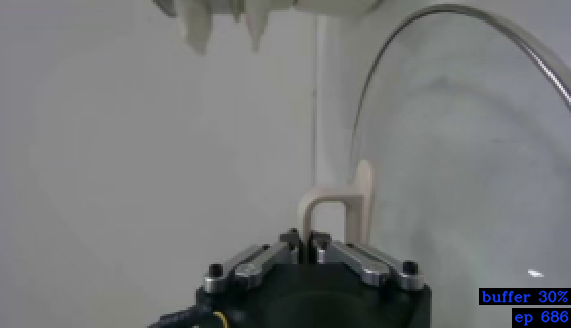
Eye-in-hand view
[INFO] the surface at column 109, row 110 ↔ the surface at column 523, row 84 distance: 63.0 centimeters
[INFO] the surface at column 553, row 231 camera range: 13.8 centimeters
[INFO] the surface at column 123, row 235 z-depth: 61.9 centimeters
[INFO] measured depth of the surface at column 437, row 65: 21.4 centimeters
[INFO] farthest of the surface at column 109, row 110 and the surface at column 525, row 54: the surface at column 109, row 110
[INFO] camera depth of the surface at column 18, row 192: 57.9 centimeters
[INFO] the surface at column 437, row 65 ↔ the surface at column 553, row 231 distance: 13.1 centimeters
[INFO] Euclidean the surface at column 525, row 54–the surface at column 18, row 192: 78.9 centimeters
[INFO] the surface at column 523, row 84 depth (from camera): 15.1 centimeters
